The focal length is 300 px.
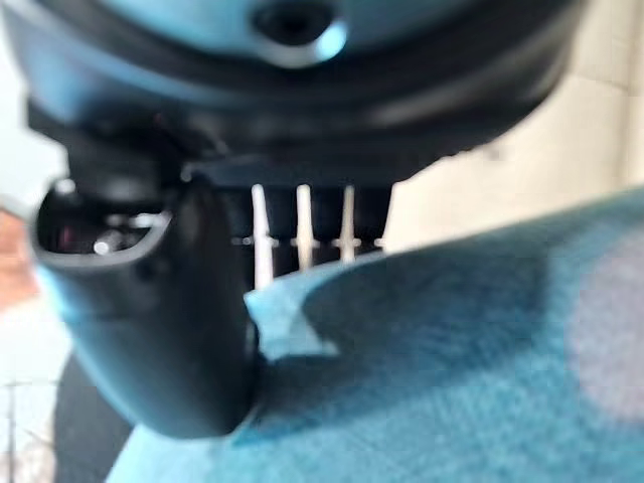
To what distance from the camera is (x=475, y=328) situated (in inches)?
3.22

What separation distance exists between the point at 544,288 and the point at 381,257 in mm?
48

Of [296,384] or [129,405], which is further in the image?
[296,384]

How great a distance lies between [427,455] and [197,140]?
86 mm

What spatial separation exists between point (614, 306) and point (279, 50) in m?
0.090

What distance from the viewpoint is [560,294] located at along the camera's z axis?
7.7 centimetres

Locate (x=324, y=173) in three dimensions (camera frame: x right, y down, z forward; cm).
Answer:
(0.1, -2.0, 7.8)

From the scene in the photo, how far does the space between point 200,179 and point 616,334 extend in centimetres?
9.9

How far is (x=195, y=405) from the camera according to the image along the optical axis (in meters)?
0.077

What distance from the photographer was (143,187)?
0.062 m

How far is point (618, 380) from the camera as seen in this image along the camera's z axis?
0.063 metres

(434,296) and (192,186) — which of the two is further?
(434,296)

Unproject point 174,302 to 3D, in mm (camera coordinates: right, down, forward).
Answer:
(-31, 10, 63)

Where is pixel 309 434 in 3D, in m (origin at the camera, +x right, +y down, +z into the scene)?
(-0.003, 0.052, 0.086)

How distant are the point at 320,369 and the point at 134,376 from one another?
50 millimetres

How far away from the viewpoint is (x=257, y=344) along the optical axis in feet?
0.318

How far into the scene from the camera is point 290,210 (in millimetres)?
138

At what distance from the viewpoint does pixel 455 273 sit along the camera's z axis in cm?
9.3

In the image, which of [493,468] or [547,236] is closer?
[493,468]

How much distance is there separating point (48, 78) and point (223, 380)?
0.071 metres

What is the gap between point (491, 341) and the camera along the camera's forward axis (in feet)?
0.257
